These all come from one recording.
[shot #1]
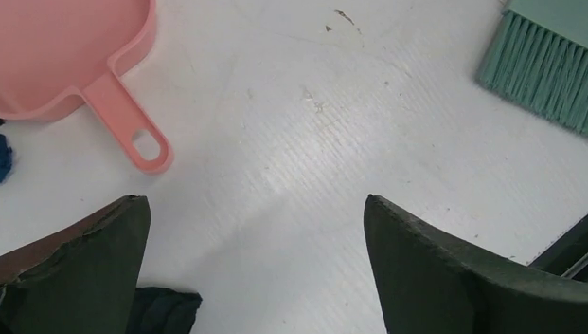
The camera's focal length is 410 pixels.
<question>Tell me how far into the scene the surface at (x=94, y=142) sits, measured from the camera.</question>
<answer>0.29 metres</answer>
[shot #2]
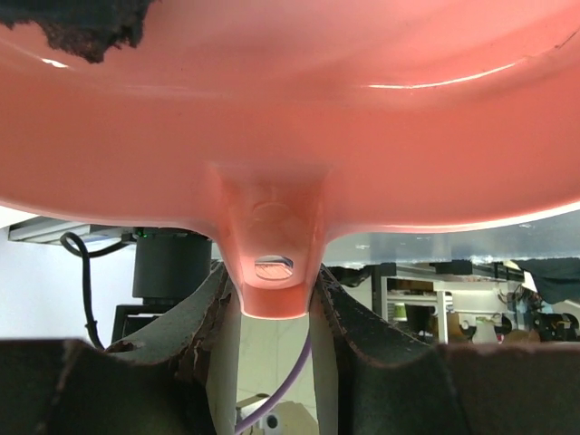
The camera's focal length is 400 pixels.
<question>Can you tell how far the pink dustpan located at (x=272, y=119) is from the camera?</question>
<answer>0.10 metres</answer>
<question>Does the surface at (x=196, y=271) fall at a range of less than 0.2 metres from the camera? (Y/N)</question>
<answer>N</answer>
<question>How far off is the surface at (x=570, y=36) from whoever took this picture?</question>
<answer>0.08 metres</answer>
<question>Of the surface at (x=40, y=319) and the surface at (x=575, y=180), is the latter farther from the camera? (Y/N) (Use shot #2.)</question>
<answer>N</answer>
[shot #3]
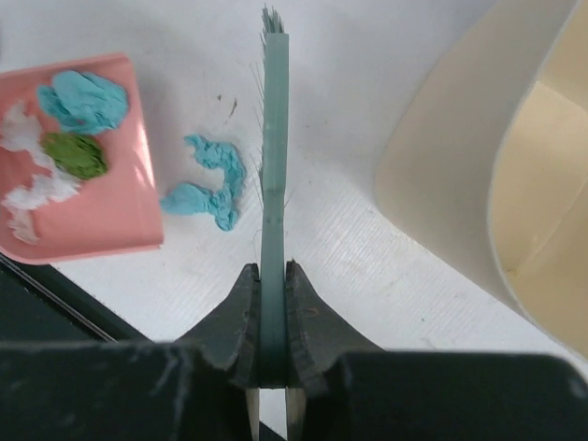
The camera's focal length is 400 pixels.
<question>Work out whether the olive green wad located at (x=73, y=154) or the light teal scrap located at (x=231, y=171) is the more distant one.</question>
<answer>the light teal scrap</answer>
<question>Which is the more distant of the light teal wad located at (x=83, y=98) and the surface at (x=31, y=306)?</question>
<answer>the surface at (x=31, y=306)</answer>
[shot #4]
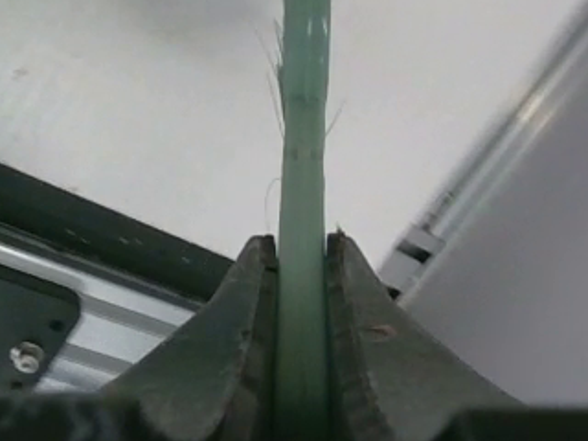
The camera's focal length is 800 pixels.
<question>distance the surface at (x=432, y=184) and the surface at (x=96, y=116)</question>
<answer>0.17 metres</answer>
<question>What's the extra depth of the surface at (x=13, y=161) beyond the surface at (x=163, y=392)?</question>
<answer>0.26 metres</answer>
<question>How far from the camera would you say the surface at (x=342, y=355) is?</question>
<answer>0.09 metres</answer>
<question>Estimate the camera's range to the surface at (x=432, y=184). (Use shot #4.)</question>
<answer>0.41 metres</answer>
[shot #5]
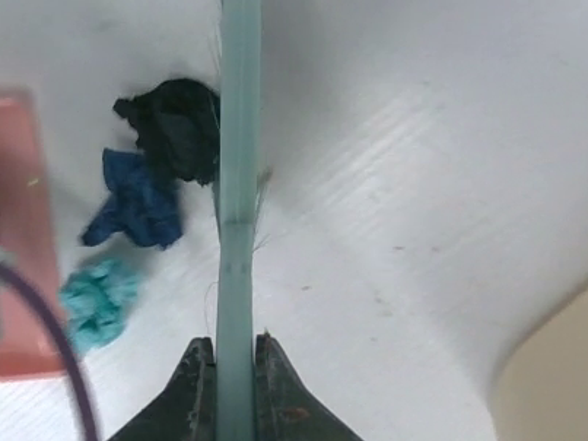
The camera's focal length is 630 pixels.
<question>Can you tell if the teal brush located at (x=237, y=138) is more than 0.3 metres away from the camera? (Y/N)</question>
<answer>N</answer>
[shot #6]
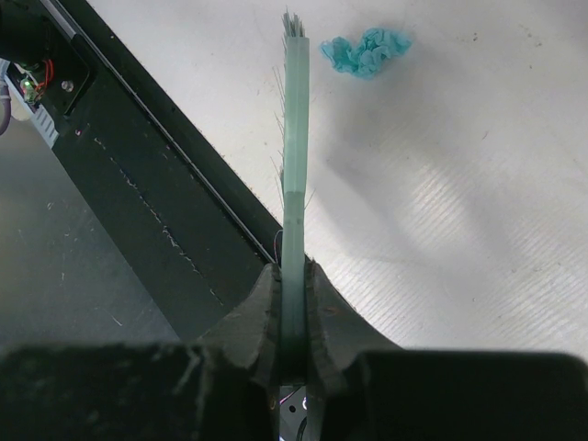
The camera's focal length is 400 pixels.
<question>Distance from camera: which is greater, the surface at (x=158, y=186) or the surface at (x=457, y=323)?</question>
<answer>the surface at (x=158, y=186)</answer>
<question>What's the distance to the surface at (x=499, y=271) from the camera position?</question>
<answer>0.29 metres</answer>
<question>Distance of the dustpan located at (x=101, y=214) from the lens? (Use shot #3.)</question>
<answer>0.32 metres</answer>
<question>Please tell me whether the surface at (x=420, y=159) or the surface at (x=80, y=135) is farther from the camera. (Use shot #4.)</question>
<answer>the surface at (x=420, y=159)</answer>
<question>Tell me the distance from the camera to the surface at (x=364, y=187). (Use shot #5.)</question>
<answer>0.29 metres</answer>
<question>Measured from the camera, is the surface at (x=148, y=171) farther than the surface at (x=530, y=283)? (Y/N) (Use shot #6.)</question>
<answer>Y</answer>
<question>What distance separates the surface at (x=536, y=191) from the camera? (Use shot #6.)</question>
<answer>0.28 metres</answer>
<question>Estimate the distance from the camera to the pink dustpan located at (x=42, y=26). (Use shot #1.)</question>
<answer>0.29 metres</answer>
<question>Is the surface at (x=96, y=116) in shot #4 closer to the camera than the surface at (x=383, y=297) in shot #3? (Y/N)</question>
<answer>Y</answer>
